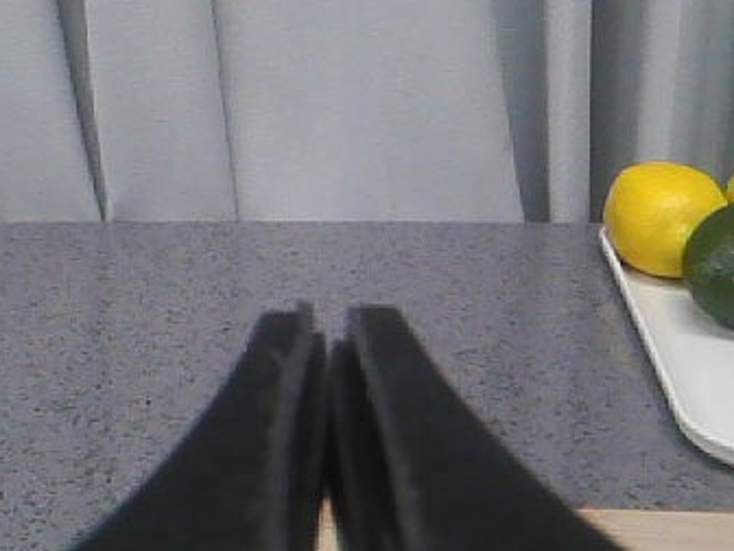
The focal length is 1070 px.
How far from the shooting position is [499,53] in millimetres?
680

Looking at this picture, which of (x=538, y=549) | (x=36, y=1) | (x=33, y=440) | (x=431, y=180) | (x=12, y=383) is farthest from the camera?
(x=431, y=180)

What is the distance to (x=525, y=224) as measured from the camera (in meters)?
0.713

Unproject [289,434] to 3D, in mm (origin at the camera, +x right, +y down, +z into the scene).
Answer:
(-7, 13, 93)

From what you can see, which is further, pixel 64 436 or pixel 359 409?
pixel 64 436

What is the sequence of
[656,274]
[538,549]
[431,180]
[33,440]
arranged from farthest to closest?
1. [431,180]
2. [656,274]
3. [33,440]
4. [538,549]

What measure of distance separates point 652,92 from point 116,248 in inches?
14.23

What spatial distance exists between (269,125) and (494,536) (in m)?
0.632

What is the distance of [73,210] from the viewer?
71.6 centimetres

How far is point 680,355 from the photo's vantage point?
0.543m

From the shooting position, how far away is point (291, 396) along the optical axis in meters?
0.100

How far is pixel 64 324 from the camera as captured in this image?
0.582m

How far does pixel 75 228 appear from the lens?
2.325ft

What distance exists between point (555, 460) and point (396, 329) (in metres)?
0.361

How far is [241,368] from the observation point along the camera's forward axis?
107mm

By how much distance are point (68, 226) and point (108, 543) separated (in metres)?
0.666

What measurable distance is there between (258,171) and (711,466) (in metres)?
0.356

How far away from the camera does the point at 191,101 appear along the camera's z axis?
0.684 meters

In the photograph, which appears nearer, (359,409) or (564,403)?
(359,409)

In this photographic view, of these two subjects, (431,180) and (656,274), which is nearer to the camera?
(656,274)

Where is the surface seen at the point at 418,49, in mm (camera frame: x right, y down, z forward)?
(33, -143, 671)

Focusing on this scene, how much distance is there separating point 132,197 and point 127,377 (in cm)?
21.0

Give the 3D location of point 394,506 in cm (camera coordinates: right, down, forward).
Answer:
(0.2, 1.7, 8.3)
